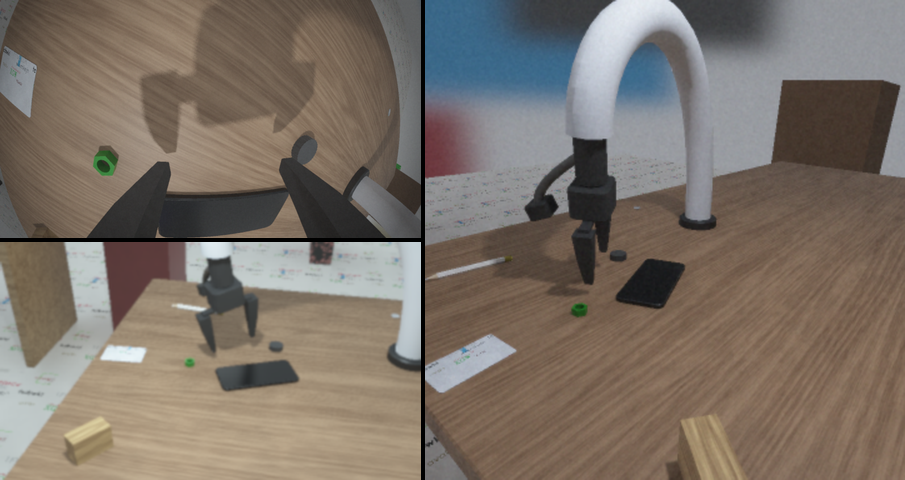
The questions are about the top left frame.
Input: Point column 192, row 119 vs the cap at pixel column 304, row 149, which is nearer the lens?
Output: It looks like point column 192, row 119 is nearer.
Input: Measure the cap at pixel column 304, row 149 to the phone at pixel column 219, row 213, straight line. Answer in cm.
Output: It's about 11.1 centimeters.
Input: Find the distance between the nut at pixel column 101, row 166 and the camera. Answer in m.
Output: Roughly 0.111 meters from the viewpoint.
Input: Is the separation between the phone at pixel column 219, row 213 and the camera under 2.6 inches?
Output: No.
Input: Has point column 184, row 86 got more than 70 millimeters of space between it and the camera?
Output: Yes.
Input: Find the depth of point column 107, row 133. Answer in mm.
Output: Looks like 109 millimeters.
